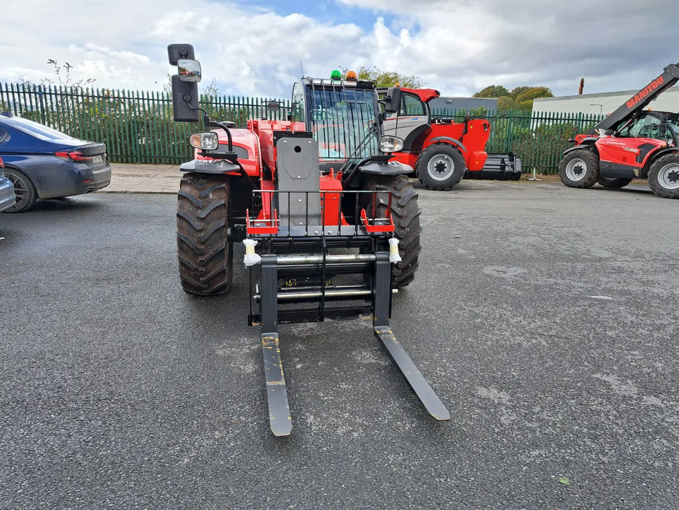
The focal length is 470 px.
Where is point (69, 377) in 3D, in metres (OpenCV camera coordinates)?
(-1.81, 0.82, 3.18)

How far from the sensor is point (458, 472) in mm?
2416

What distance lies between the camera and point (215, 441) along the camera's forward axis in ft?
8.48

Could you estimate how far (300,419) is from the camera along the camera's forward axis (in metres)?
2.81

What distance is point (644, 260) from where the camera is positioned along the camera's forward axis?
661 cm

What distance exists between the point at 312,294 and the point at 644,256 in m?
5.60

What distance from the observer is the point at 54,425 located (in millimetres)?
2686

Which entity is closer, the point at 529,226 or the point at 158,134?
the point at 529,226

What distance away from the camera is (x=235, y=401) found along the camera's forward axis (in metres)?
2.97

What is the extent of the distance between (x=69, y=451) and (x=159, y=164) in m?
15.3

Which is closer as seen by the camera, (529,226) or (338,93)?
(338,93)

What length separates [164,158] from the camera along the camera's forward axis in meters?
16.4

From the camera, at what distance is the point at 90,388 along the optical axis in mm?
3061

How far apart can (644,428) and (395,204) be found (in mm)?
2608

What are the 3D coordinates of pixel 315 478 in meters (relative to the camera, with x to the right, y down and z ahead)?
(-0.12, 1.11, 2.35)

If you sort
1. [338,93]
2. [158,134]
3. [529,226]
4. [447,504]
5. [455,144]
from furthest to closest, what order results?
1. [158,134]
2. [455,144]
3. [529,226]
4. [338,93]
5. [447,504]

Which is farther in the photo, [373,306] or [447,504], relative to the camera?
[373,306]

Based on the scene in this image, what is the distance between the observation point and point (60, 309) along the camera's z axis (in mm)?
4293

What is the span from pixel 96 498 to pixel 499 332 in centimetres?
321

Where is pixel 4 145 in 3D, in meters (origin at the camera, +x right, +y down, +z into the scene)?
(-5.71, -1.86, 8.08)

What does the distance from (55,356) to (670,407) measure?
4.25 m

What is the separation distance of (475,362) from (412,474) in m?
1.38

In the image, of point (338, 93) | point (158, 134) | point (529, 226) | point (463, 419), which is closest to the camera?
point (463, 419)
